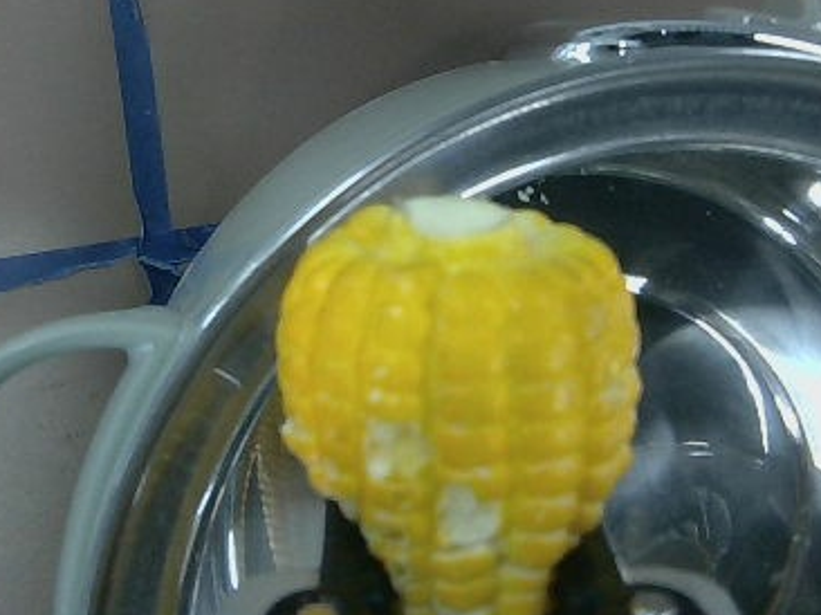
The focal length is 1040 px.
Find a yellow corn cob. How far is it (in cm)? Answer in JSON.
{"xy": [458, 335], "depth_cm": 12.2}
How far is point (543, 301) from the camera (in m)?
0.125
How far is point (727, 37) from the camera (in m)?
0.205
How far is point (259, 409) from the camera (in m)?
0.193
